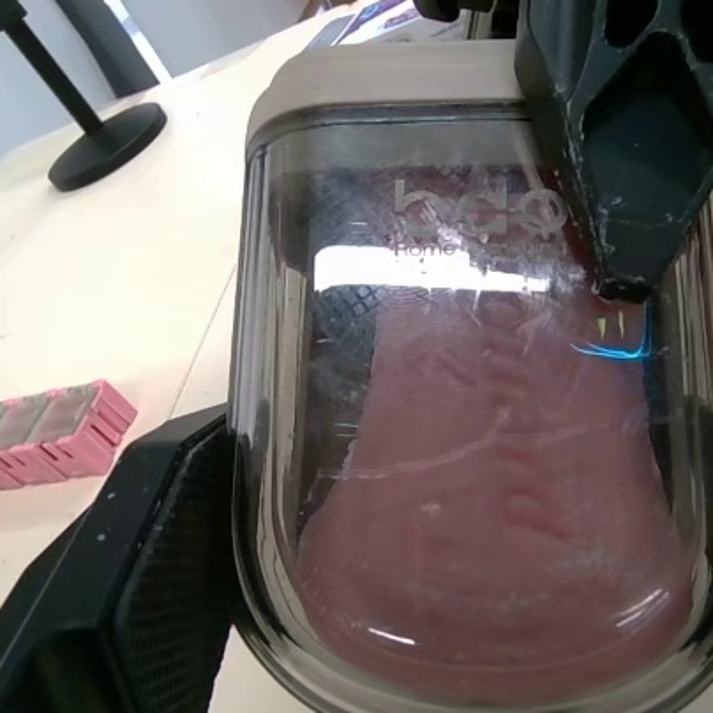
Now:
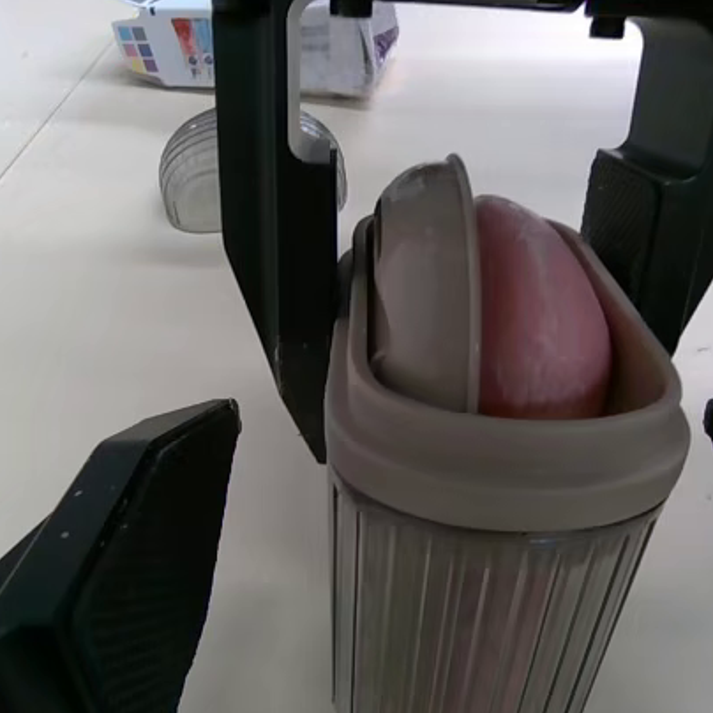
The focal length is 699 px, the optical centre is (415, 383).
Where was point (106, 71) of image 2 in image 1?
hidden
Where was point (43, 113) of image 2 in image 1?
hidden
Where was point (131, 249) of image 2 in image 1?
hidden
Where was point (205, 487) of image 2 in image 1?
on the gripper
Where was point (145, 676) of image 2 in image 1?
on the gripper
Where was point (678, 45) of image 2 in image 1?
out of view
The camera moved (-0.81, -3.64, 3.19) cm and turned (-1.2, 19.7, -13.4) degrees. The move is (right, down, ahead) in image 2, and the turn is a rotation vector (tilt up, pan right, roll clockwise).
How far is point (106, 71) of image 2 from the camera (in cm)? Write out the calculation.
Match in image 1: hidden, so can't triangulate
Depth by eye ≈ 32.1 cm
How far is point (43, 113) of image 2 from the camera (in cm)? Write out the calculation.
Match in image 1: hidden, so can't triangulate
Depth by eye ≈ 29.7 cm
